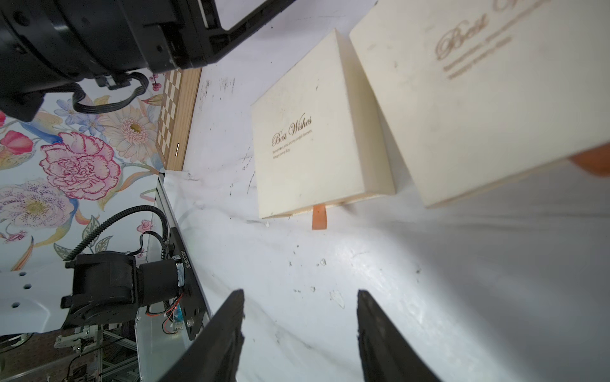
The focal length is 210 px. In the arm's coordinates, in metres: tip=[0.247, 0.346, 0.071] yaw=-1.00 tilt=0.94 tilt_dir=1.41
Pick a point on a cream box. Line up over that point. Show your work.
Cream box: at (320, 157)
Spot straight below the gripper: (368, 277)
Gap right in the picture ≈ -0.008 m
Gap up in the picture ≈ 0.068 m
Picture right, in the arm's axes = (cos(yaw), sin(yaw)) = (cos(-1.00), sin(-1.00)) = (0.540, -0.841)
Picture up, in the arm's axes = (-sin(yaw), cos(yaw)) = (0.841, 0.540)
Move = gap right × picture right + gap up × picture up = -0.008 × (0.540, -0.841) + 0.068 × (0.841, 0.540) = (0.053, 0.043) m
Goal = tip + move = (0.247, 0.346) + (0.053, 0.043) = (0.300, 0.389) m
Length of the move = √(0.053² + 0.043²) = 0.068 m
Lined up before the move (within 0.02 m)? 0.068 ≥ 0.02, so no
